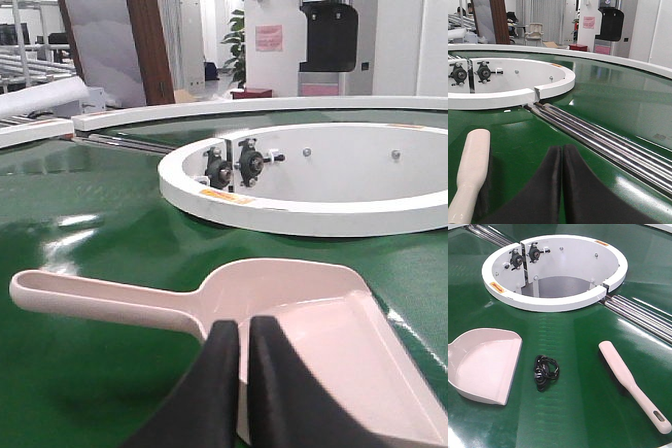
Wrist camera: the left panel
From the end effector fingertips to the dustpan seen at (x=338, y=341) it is 317 mm.
